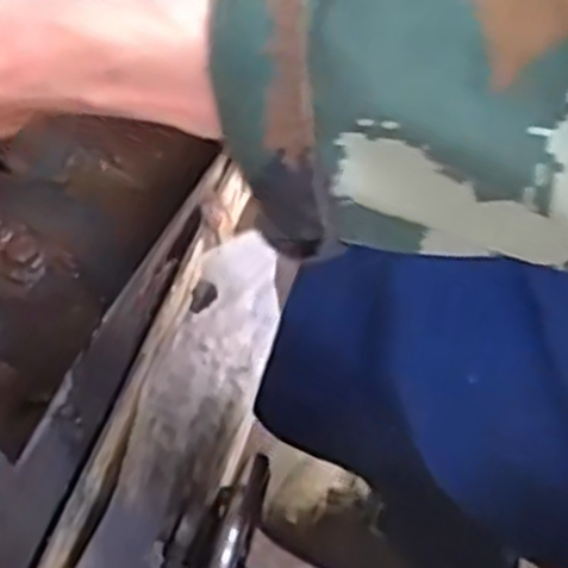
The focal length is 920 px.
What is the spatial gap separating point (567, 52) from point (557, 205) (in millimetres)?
45

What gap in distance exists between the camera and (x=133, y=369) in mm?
503

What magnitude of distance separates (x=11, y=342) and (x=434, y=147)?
36.9cm

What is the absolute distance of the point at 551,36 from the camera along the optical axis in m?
0.274

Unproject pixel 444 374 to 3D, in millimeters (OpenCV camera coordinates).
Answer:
(64, 35, 391)

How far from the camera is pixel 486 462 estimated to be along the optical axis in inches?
15.71

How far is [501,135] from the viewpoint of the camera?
0.276 meters

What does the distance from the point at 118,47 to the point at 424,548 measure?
1.484 ft

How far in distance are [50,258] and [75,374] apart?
16.7cm

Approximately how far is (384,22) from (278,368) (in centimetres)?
35.2

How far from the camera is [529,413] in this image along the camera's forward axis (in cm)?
38.1

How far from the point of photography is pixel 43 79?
298 millimetres

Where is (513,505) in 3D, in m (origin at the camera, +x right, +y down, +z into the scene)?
(0.092, 0.087, 0.402)

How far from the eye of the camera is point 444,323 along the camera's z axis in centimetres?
38.0

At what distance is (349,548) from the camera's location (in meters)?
0.748

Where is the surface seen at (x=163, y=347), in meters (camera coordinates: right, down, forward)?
(-0.070, 0.035, 0.538)

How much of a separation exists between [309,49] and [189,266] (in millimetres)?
271

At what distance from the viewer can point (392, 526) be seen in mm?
653
